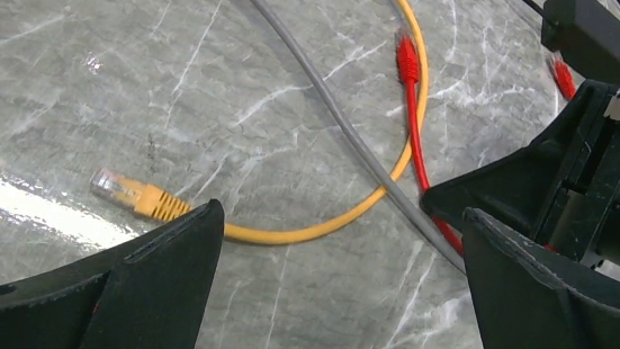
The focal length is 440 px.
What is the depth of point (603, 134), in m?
0.200
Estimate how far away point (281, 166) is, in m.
0.244
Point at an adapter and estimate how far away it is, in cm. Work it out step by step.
Pixel: (581, 30)
Opposite edges: (573, 66), (614, 16)
Size in pixels = √((614 − 573)² + (66 − 16)²) = 65 px
Real size ≈ 6.3 cm
Distance = focal length × real size / size in pixels = 440 × 6.3 / 65 = 42.6 cm
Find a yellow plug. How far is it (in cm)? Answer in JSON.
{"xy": [149, 200], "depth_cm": 19.6}
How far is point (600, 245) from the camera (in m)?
0.204
